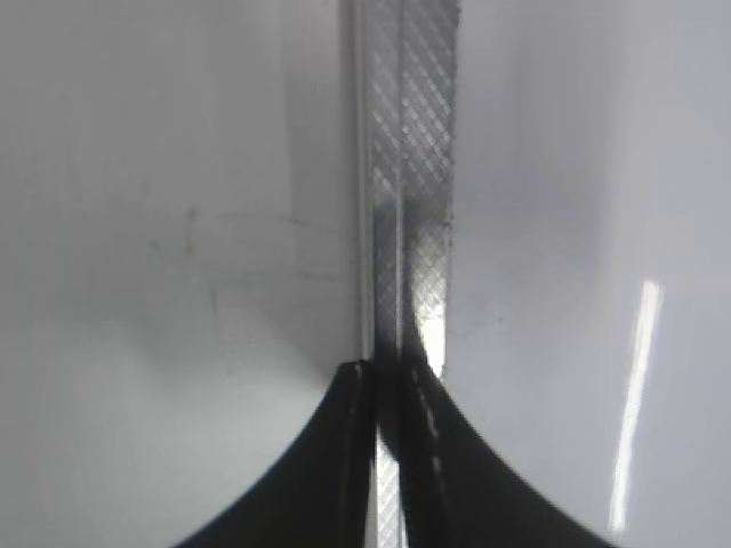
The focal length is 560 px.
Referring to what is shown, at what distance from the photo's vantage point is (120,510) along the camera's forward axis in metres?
0.128

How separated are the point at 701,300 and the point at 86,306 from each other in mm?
132

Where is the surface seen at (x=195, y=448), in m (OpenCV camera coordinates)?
(-0.038, 0.044, 0.128)

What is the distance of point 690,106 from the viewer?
0.371 feet

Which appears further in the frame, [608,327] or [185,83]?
[608,327]

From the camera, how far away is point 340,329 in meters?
0.122

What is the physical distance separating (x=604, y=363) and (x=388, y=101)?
78 millimetres

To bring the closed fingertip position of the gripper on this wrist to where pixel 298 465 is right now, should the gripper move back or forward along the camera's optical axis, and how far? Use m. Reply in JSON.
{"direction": "back", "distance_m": 0.041}

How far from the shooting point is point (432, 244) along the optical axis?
108 mm

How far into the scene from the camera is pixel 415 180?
0.341 feet

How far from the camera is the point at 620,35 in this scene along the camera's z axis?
107 mm

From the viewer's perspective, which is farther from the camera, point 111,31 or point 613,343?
point 613,343

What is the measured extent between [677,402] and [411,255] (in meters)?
0.079

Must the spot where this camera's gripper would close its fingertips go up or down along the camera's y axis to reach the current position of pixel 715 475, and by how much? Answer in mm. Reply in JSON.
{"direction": "down", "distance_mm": 25}

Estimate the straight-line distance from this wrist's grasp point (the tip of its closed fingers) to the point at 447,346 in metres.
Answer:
0.019

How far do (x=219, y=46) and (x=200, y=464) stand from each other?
90 millimetres

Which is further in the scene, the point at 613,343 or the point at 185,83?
the point at 613,343

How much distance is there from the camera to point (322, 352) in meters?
0.124

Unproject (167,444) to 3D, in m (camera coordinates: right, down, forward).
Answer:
(-0.044, 0.042, 0.127)

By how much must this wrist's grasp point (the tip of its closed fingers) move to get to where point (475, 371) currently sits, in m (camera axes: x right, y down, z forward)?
(0.022, -0.006, 0.004)

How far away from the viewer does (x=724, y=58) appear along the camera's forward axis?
11.1 cm

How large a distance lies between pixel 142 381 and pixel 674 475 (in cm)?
13.0

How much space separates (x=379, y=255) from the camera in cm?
10.7

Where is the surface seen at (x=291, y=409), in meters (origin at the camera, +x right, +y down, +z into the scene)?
(-0.017, 0.035, 0.128)

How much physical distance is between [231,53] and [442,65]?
39 millimetres
